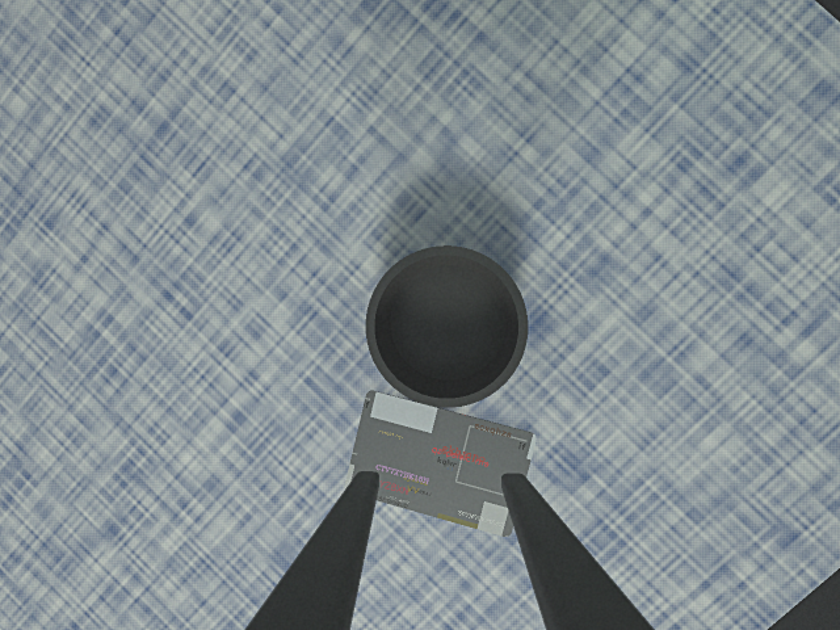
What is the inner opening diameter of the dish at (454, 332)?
60 millimeters
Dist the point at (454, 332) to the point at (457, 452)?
59 millimeters
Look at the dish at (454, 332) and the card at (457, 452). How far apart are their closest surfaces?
10 millimeters
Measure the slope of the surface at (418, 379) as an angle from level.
84°
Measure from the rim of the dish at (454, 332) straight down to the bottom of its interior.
27 millimeters
